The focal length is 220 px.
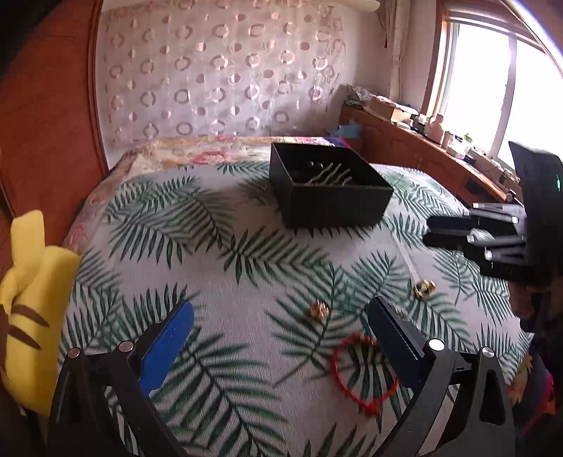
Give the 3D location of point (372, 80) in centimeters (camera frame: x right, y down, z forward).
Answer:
(100.5, -175.9, 175.1)

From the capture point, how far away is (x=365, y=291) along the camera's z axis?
0.190 metres

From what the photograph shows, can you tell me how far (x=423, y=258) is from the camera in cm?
22.8

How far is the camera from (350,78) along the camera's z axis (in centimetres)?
172.8

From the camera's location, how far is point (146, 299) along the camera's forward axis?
0.157 m

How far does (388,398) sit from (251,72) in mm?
2169

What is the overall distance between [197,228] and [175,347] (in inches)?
6.48

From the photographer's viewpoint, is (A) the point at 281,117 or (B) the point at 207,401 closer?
(B) the point at 207,401

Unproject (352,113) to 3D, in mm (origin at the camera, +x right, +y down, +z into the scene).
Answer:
(722, -1271, 1828)

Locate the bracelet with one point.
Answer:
(364, 374)

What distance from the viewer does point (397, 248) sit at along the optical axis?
23.7 cm

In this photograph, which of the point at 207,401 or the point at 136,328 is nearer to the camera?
the point at 207,401

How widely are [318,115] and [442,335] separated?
7.447ft

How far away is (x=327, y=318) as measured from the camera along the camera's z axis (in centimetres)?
16.7

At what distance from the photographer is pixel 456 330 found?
15.5 centimetres

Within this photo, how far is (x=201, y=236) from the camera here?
220 millimetres

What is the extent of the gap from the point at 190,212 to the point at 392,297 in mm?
245

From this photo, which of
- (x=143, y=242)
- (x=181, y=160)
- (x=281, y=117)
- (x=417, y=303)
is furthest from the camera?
(x=281, y=117)
